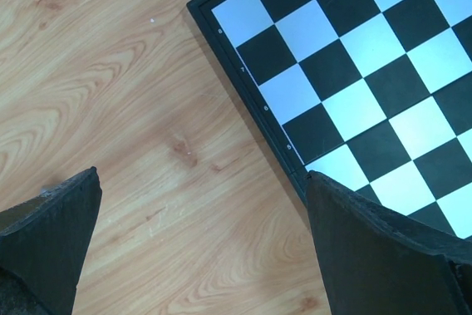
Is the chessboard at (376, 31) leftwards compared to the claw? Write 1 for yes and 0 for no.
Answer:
0
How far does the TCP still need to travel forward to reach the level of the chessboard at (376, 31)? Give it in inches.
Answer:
6 in
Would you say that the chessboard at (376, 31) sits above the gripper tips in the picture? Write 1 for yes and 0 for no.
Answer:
1
